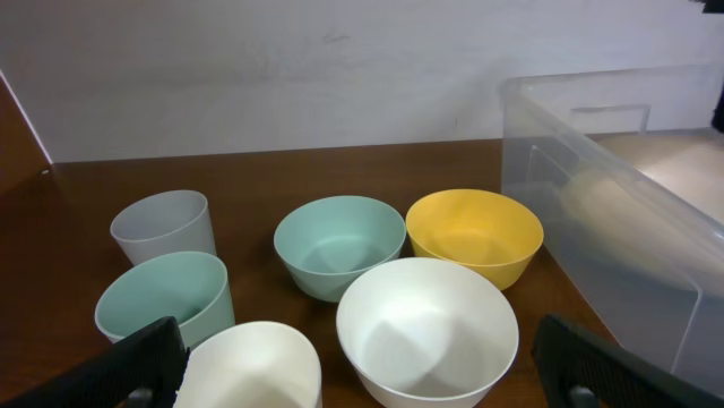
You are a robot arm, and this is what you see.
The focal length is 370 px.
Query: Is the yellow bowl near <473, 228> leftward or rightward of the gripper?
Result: For the yellow bowl near <473, 228>, it's right.
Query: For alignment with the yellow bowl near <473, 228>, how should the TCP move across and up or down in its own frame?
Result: It's 11.6 cm right and 12.2 cm down.
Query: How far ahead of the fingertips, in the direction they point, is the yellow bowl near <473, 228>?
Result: 26.8 cm.
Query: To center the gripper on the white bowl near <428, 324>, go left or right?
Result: Right.
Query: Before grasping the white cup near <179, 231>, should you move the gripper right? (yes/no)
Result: No
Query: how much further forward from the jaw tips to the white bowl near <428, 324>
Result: That'd be 14.3 cm.
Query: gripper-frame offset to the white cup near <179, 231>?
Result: Shift 14.2 cm left, 7.1 cm down and 17.4 cm forward.
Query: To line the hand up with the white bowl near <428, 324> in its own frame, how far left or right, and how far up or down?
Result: Go 5.0 cm right and 13.6 cm down.
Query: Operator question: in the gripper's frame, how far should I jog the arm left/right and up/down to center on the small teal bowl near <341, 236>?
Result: Go 2.4 cm left and 13.1 cm down.
